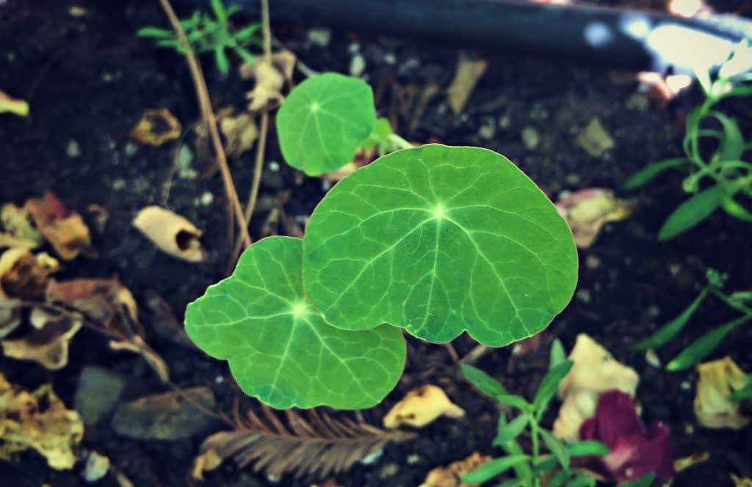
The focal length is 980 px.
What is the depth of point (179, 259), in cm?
26.8
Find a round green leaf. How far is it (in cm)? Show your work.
Pixel: (440, 248)
Edge pixels: (303, 241), (576, 257)
Span in the image = sqrt((576 - 303)^2 + (257 - 241)^2) = 273 px
Physical span ≈ 5.8 cm
Distance from the camera = focal length * physical span / span in the image = 980 * 5.8 / 273 = 20.8 cm
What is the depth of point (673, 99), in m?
0.283
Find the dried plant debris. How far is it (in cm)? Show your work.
Pixel: (295, 444)
Edge pixels: (200, 448), (413, 436)
Span in the image = sqrt((413 - 200)^2 + (448 - 436)^2) = 213 px
Physical span ≈ 5.4 cm
Distance from the camera = focal length * physical span / span in the image = 980 * 5.4 / 213 = 24.8 cm
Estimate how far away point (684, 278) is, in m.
0.269
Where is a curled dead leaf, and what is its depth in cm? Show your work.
Pixel: (589, 385)
Edge pixels: (559, 437), (608, 352)
Span in the image = sqrt((608 - 559)^2 + (437 - 352)^2) = 98 px
Physical span ≈ 2.6 cm
Distance from the camera = focal length * physical span / span in the image = 980 * 2.6 / 98 = 26.0 cm
